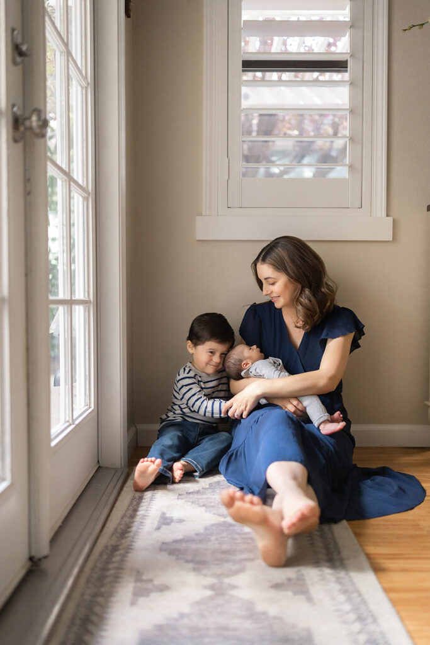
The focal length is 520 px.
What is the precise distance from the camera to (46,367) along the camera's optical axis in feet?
3.91

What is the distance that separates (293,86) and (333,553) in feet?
5.98

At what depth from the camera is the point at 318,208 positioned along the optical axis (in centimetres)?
230

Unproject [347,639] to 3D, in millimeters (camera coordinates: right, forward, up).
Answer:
(242, 956, -579)

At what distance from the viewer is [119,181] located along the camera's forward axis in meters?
1.91

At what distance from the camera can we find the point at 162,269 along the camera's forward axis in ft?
7.64

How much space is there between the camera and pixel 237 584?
114 cm

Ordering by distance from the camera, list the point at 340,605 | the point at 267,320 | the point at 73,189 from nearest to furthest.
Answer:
the point at 340,605 < the point at 73,189 < the point at 267,320

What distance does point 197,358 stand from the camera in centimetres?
210

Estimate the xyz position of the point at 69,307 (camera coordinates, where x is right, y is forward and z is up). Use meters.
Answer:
(-0.44, 1.57, 0.04)

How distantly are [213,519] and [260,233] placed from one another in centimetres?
126

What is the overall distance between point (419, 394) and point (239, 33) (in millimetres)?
1772

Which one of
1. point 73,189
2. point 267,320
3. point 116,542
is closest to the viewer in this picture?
point 116,542

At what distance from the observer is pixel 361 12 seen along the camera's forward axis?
7.38 ft

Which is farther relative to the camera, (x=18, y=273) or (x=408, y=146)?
(x=408, y=146)

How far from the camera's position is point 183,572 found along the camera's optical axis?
1.19 metres

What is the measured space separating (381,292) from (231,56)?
122cm

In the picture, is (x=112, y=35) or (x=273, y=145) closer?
(x=112, y=35)

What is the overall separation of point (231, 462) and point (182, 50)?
174cm

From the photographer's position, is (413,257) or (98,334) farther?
(413,257)

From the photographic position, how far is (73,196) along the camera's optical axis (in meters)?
1.66

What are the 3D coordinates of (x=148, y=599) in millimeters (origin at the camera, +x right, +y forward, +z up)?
(-137, 1082, -573)

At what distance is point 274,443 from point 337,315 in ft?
2.24
